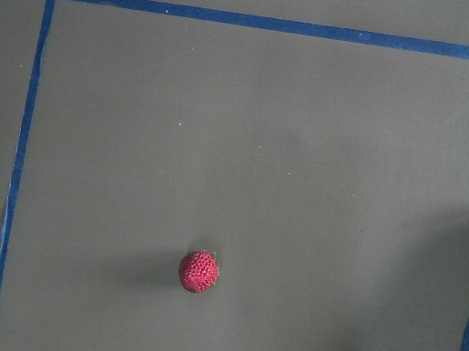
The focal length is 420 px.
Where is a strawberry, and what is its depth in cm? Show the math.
Pixel: (198, 266)
Endpoints: (180, 280), (216, 262)
Size in pixels = sqrt((216 - 180)^2 + (280 - 262)^2) = 40 px
Physical size: about 3.0 cm
Depth = focal length * physical size / size in pixels = 420 * 3.0 / 40 = 31.5 cm
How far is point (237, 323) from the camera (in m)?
0.342
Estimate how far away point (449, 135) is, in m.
0.318
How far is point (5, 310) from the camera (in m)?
0.379
